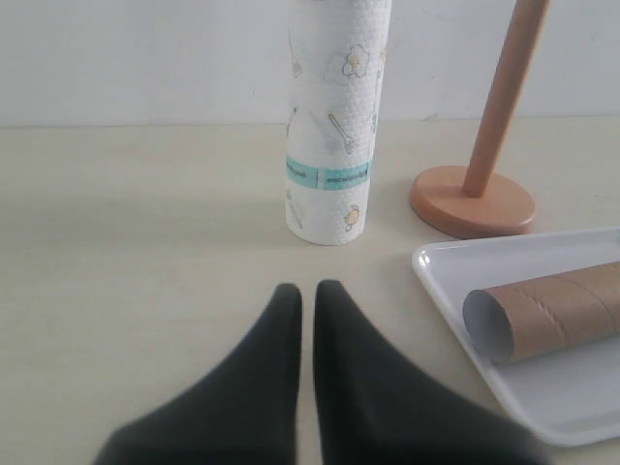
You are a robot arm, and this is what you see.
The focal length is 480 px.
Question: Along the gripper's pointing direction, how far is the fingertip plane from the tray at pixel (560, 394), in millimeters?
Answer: 155 millimeters

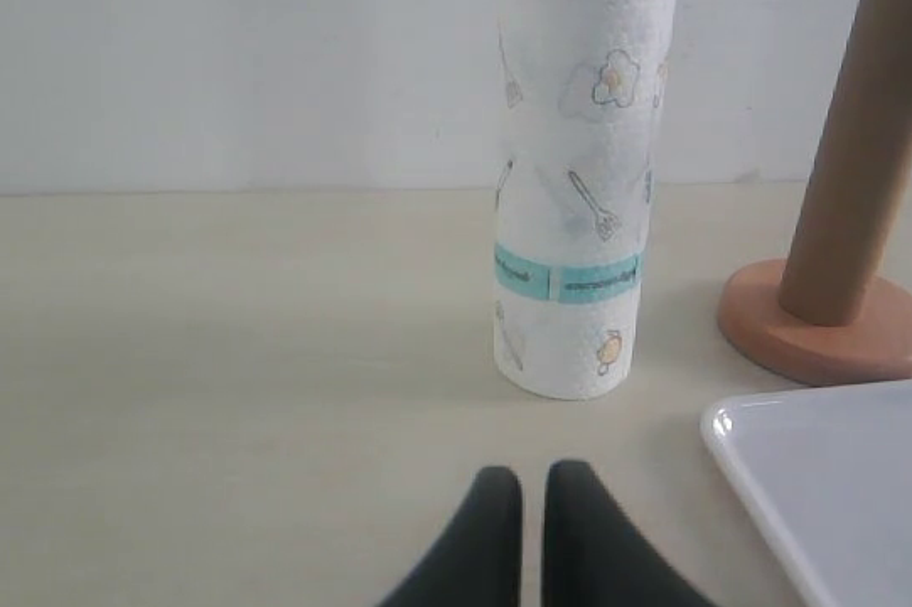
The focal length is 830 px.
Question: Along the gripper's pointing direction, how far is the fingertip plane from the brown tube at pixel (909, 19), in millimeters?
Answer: 312 millimeters

